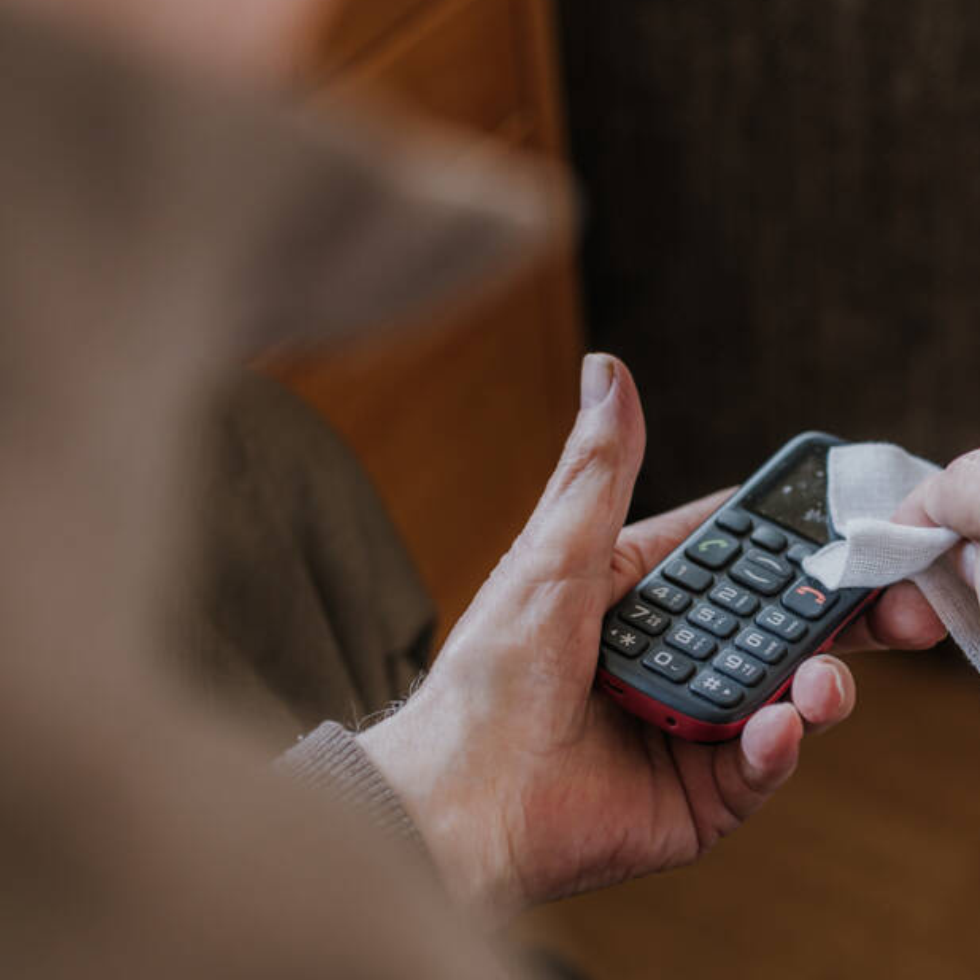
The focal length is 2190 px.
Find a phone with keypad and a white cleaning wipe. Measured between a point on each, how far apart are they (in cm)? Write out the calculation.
Phone with keypad: at (733, 604), depth ≈ 70.5 cm
White cleaning wipe: at (899, 548), depth ≈ 68.7 cm
Difference in the image plane ≈ 5.7 cm
Depth difference = 70.5 − 68.7 = 1.8 cm
Total distance = √(difference in the image plane² + depth difference²) = √(5.7² + 1.8²) = 6.0 cm
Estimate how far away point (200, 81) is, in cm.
42.1
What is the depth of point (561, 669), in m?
0.69
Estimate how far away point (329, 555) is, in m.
0.75
